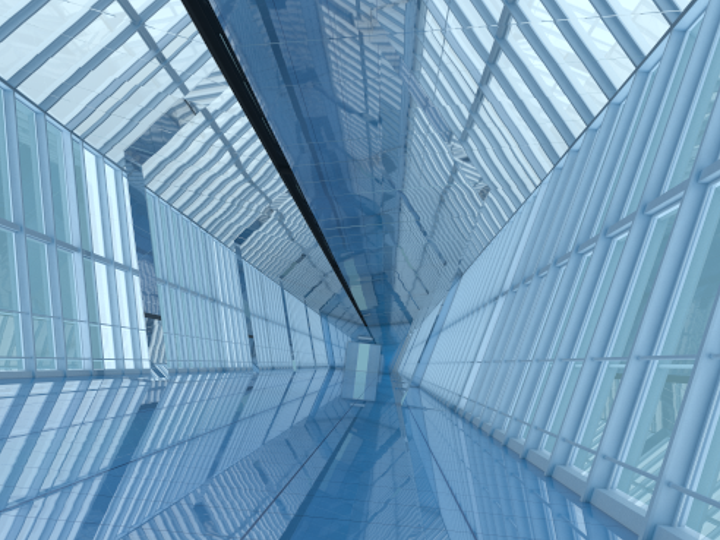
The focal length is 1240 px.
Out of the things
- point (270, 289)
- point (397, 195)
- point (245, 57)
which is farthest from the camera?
point (270, 289)

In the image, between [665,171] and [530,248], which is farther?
[530,248]

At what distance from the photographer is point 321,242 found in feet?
115

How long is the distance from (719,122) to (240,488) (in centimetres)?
417

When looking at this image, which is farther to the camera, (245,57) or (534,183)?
(534,183)

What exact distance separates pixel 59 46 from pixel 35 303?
22.2 metres

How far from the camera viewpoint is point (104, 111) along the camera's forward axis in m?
20.4

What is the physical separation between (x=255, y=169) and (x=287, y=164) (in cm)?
99

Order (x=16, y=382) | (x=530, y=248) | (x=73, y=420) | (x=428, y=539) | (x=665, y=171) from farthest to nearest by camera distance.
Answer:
(x=530, y=248)
(x=16, y=382)
(x=73, y=420)
(x=665, y=171)
(x=428, y=539)

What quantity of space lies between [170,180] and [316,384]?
34.9 feet

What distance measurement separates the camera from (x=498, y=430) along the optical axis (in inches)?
639

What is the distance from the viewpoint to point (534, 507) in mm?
8086

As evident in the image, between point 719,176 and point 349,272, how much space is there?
120 feet

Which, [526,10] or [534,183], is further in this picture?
[534,183]

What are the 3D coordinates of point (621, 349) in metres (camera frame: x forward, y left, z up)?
(19.06, -3.88, -1.12)

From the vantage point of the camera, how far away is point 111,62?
15.3 m

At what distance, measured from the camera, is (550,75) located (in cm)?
1497

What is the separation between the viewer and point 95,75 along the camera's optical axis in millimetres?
16811

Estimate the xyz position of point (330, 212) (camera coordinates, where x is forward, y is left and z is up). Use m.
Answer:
(27.04, 0.63, 1.24)

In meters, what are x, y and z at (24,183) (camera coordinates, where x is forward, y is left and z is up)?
(37.57, 9.77, 2.61)

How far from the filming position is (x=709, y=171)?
8.60 m

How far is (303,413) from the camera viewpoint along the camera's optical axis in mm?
17831

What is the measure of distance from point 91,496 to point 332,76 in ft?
27.3
